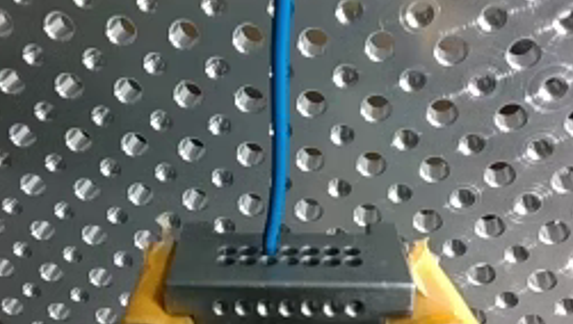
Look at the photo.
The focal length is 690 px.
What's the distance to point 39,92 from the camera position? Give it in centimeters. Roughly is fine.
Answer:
Close to 23 cm.
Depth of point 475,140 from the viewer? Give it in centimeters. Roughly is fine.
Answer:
22 cm or so.
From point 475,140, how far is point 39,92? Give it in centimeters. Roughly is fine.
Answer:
Close to 14 cm.
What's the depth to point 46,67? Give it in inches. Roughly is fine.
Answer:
Around 9 in.
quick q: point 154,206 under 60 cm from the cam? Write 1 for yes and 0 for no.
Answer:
1
